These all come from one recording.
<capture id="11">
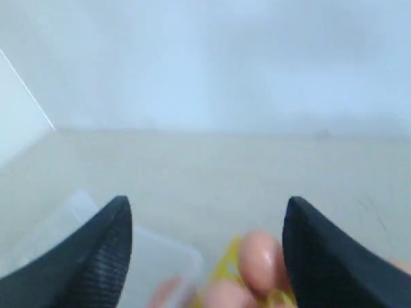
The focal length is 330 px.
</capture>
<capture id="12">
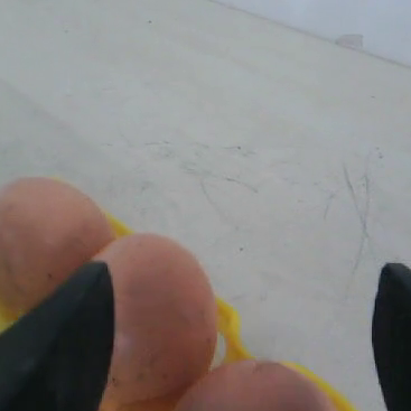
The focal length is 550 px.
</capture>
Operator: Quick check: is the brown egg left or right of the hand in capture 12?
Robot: left
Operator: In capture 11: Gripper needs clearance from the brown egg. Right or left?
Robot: left
